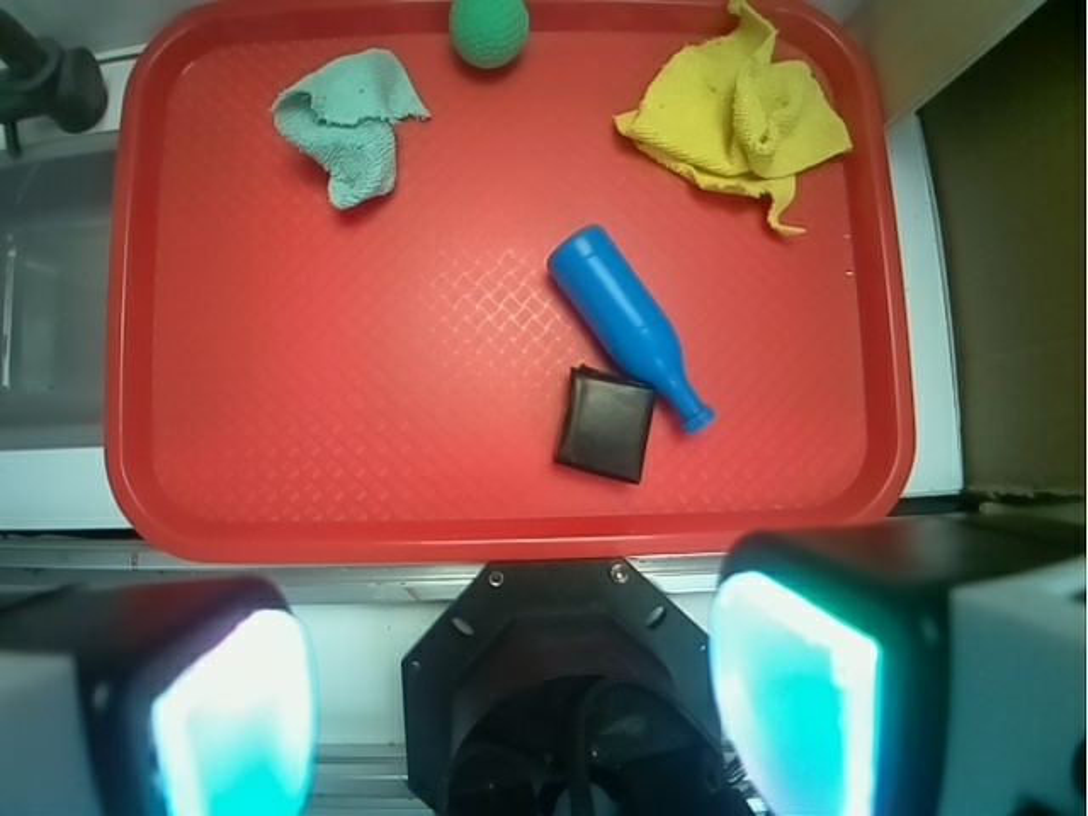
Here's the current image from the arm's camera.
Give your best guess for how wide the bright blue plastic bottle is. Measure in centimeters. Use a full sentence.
Edge to edge, the bright blue plastic bottle spans 3.4cm.

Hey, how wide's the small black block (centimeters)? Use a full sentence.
The small black block is approximately 4.0cm in width.

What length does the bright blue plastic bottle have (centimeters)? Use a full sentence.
The estimate for the length of the bright blue plastic bottle is 11.1cm.

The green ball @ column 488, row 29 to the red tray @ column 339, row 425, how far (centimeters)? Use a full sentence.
A straight line from the green ball to the red tray would be 21.0cm long.

